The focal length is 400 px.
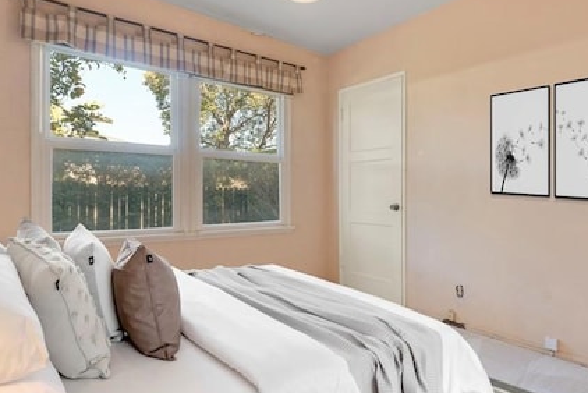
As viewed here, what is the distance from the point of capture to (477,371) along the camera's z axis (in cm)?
147

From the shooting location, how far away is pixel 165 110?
3.45 metres

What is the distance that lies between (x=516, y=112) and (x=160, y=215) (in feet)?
9.39

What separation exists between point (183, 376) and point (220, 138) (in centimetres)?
273

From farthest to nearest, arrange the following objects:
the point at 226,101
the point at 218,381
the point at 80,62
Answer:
the point at 226,101
the point at 80,62
the point at 218,381

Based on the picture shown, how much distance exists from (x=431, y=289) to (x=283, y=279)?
173 centimetres

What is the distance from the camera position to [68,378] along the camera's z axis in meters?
1.24

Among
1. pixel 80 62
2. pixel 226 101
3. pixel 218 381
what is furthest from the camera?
pixel 226 101

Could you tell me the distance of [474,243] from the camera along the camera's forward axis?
3.00 m

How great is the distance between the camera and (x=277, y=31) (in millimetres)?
3801

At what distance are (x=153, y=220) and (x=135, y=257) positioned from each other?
2021 millimetres

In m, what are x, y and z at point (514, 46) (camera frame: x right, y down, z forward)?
(1.58, -1.07, 2.71)

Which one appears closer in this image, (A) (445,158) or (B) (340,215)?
(A) (445,158)

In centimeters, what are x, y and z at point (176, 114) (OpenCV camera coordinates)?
(-98, -69, 348)

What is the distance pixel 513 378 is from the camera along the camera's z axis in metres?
2.26

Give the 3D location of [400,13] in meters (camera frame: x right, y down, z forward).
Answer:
(0.93, -1.58, 3.36)

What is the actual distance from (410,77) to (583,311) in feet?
7.35

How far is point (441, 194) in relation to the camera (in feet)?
10.6

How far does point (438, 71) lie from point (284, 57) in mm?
1558

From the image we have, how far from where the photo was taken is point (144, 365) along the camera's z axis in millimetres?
1333

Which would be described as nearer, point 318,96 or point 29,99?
point 29,99

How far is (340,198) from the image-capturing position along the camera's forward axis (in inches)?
167
